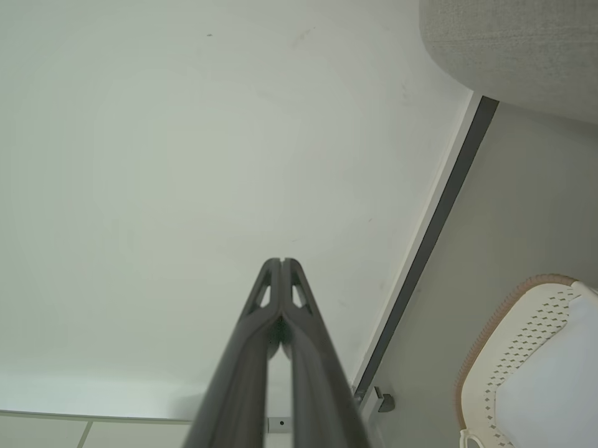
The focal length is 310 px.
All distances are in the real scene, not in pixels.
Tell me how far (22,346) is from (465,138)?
4.396 ft

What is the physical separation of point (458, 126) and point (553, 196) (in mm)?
238

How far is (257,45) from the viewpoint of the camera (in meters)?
0.563

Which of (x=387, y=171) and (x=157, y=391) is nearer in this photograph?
(x=387, y=171)

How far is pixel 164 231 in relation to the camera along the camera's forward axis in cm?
71.9

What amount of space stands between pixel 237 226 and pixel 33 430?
29.39 inches

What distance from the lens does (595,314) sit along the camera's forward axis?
38.1 cm

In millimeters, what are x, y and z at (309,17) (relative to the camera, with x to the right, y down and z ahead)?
(17, -361, 552)

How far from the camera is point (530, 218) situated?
0.559 m

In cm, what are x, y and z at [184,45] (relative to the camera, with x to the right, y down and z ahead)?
(-20.4, -31.7, 55.0)

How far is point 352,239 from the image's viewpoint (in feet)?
2.578

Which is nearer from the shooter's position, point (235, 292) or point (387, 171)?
point (387, 171)

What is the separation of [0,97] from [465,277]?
102.1 cm

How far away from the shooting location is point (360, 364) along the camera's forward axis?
1.039 metres

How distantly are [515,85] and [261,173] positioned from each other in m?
0.485

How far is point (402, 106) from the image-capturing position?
2.107ft

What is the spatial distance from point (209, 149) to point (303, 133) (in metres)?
0.197

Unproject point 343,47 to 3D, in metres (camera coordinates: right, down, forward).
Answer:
(0.080, -0.322, 0.580)

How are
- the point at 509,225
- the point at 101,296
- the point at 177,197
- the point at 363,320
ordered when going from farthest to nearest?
the point at 363,320 → the point at 101,296 → the point at 177,197 → the point at 509,225

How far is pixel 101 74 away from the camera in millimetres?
552

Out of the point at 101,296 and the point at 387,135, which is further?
the point at 101,296

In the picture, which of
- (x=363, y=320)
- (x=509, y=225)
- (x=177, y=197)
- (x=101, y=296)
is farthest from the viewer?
(x=363, y=320)

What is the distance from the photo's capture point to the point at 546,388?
42.0 cm
